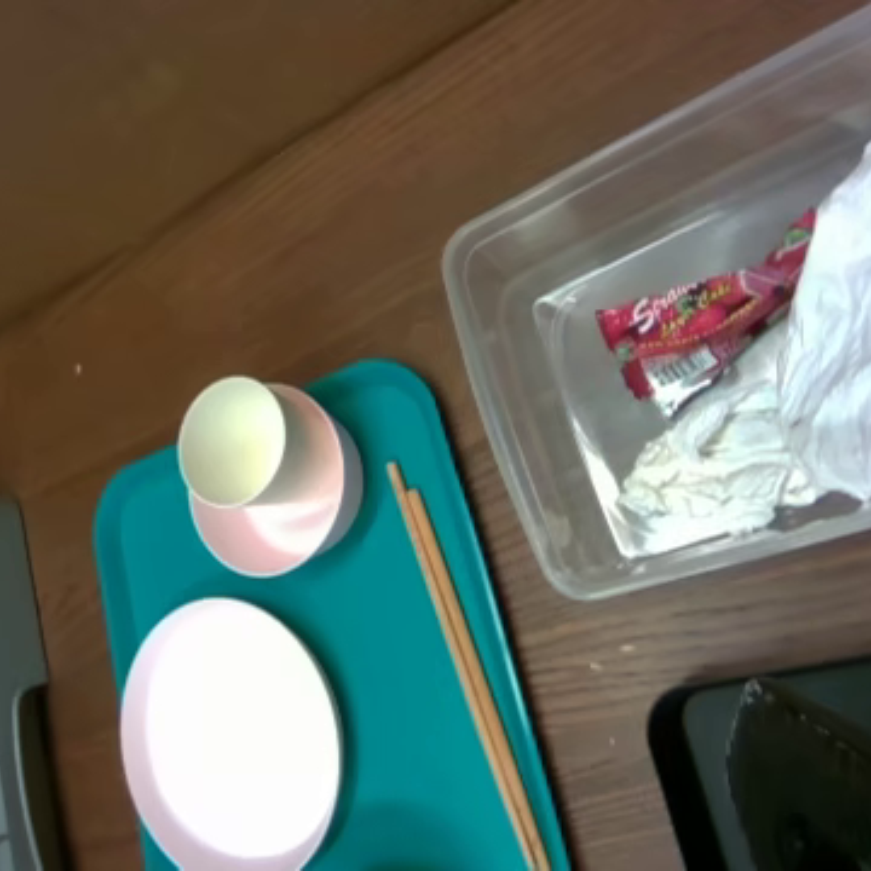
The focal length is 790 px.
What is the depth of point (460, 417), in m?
0.48
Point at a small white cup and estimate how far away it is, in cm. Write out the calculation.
Position in the image: (243, 443)
Endpoints: (245, 378), (245, 504)
Apparent size = 504 - 378 = 126 px
True size ≈ 7.3 cm
Distance from the camera = focal length × true size / apparent size = 790 × 7.3 / 126 = 45.8 cm
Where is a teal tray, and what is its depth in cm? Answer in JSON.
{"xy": [419, 809], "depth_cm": 46.3}
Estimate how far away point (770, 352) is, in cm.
38.6
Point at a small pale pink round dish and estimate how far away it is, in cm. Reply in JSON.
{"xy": [264, 540], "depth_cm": 49.1}
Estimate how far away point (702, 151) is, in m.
0.37
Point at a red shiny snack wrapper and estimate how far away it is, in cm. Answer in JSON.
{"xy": [683, 330], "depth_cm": 38.0}
